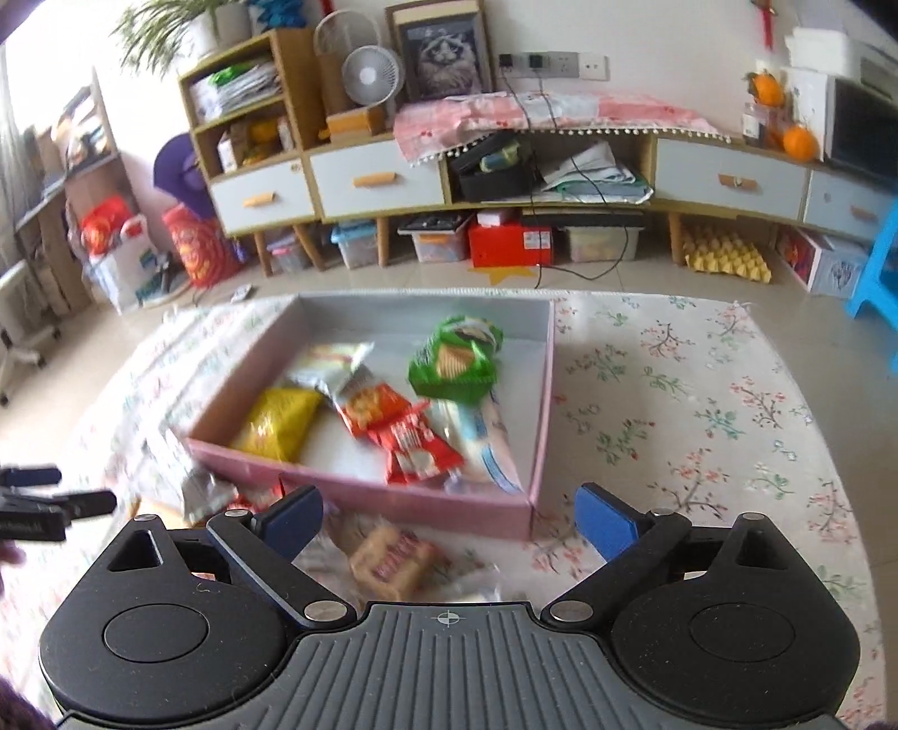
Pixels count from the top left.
From the camera's view, which side of the yellow packet at (282, 414) should you push, right or left, to slide it away from the green packet at (453, 366)?
(a) right
(b) left
a

Does a tool sliding straight from the green packet at (453, 366) to the yellow packet at (282, 414) move toward the image's left edge?
(a) no
(b) yes
b

